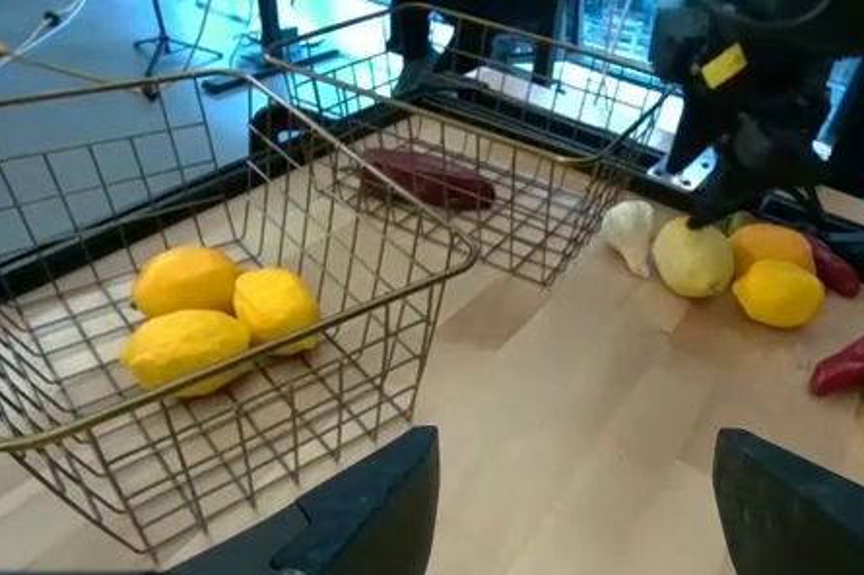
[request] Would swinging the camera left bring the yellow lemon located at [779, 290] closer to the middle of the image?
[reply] no
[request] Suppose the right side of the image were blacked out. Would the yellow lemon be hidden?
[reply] yes
